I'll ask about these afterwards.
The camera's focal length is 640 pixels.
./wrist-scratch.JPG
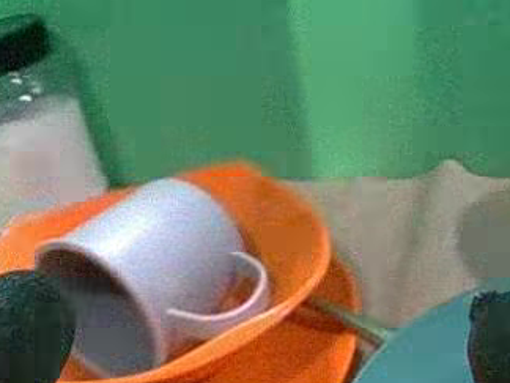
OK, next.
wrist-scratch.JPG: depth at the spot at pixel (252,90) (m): 0.451
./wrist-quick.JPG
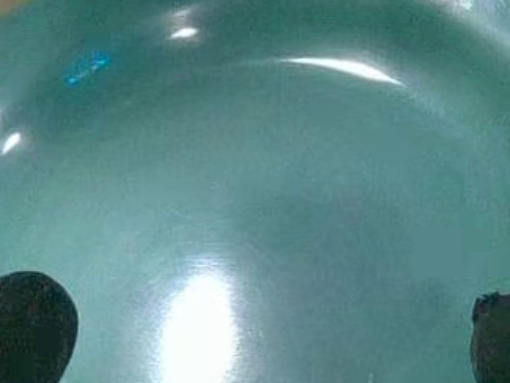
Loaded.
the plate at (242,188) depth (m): 0.184
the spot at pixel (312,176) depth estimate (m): 0.183
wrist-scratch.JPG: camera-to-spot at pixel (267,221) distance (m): 0.333
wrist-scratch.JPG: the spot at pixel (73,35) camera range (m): 0.478
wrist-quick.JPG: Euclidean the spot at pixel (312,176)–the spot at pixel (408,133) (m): 0.030
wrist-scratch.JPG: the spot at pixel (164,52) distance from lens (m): 0.460
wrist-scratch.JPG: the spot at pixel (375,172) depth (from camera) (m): 0.447
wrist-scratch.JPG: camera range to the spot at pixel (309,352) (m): 0.288
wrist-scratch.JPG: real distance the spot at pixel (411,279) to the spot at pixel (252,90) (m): 0.181
